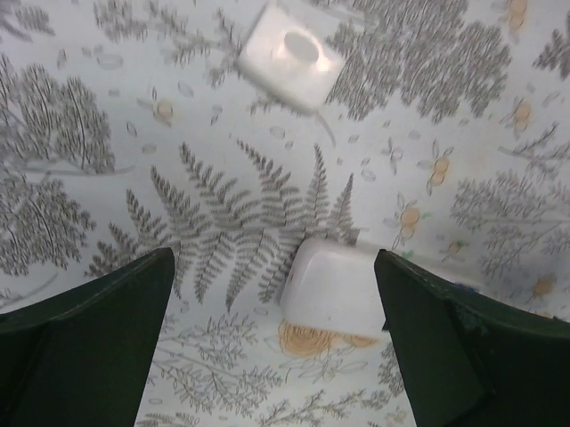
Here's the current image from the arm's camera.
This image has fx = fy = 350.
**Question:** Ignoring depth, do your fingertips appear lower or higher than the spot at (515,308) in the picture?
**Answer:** higher

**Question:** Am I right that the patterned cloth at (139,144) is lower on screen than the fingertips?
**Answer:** no

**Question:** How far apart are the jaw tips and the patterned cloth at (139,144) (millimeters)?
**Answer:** 92

